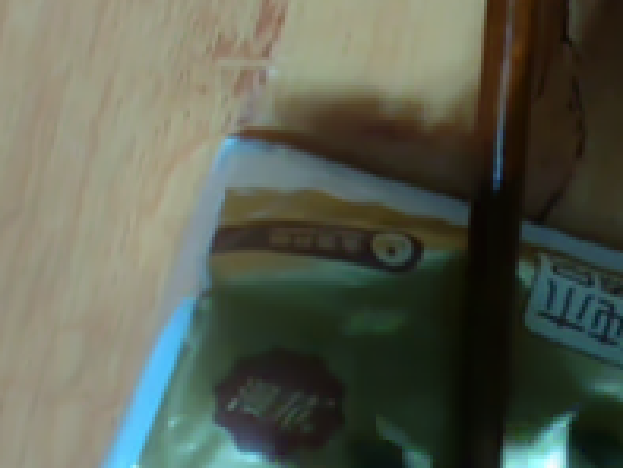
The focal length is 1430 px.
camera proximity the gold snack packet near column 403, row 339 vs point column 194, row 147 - the gold snack packet near column 403, row 339
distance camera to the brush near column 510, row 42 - 23 cm
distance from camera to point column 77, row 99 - 25 cm
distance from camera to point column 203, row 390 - 21 cm
